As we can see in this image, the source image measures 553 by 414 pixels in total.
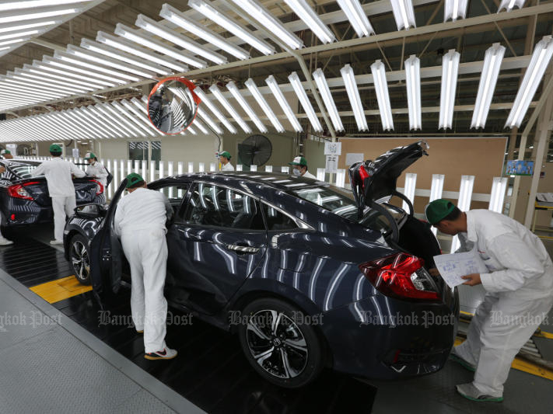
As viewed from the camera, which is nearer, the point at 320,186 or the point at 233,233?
the point at 233,233

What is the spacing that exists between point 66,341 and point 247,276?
1.80m

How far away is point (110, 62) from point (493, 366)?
639 cm

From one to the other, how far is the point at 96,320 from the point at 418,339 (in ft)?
9.31

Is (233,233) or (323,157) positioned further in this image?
(323,157)

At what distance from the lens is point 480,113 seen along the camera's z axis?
461 centimetres

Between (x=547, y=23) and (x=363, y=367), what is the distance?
27.4 ft

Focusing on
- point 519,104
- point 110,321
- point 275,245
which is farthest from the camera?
point 519,104

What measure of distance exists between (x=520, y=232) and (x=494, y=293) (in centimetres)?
55

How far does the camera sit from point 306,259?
6.21 ft

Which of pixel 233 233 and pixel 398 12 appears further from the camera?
pixel 398 12

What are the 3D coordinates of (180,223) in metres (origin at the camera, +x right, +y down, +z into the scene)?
(-0.83, 0.14, 2.60)

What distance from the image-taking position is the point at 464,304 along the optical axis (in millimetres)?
3490

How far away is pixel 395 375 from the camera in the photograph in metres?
1.77

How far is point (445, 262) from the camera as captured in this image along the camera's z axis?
1985 mm

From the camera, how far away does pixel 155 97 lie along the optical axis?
4783mm

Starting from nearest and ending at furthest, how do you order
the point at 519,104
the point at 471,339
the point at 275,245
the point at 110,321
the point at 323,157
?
the point at 275,245
the point at 471,339
the point at 110,321
the point at 519,104
the point at 323,157

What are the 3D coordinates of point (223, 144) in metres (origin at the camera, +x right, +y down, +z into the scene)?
(-1.52, -1.80, 8.68)

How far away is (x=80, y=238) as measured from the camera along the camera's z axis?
3452 mm

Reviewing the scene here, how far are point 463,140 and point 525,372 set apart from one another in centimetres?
493

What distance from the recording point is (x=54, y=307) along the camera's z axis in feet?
10.1

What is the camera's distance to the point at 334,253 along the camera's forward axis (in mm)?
1854

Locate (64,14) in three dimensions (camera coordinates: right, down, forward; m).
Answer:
(-2.70, -2.45, 3.80)
